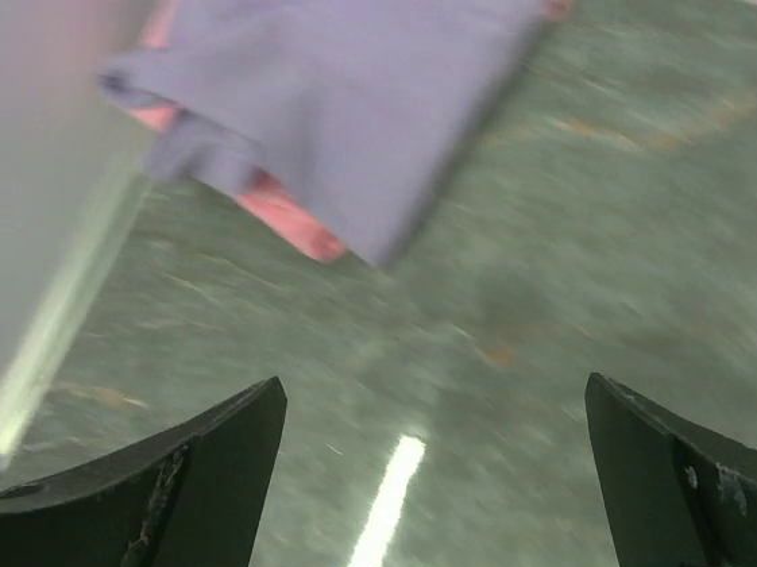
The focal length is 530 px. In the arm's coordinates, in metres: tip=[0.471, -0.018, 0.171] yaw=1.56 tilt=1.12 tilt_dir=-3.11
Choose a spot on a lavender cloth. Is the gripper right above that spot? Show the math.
Lavender cloth: pixel (348, 100)
Spot straight below the gripper: (464, 424)
Offset right in the picture ≈ -0.059 m
Offset up in the picture ≈ 0.178 m
Picture right, in the arm's axes = (cos(yaw), sin(yaw)) = (cos(1.56), sin(1.56)) = (0.011, 1.000)
Picture up, in the arm's axes = (-sin(yaw), cos(yaw)) = (-1.000, 0.011)
Move = offset right × picture right + offset up × picture up = -0.059 × (0.011, 1.000) + 0.178 × (-1.000, 0.011) = (-0.179, -0.057) m
Goal = tip + move = (0.471, -0.018) + (-0.179, -0.057) = (0.292, -0.075) m
Length of the move = √((-0.179)² + (-0.057)²) = 0.188 m
Lined up (within 0.02 m)? 0.188 ≥ 0.02, so no
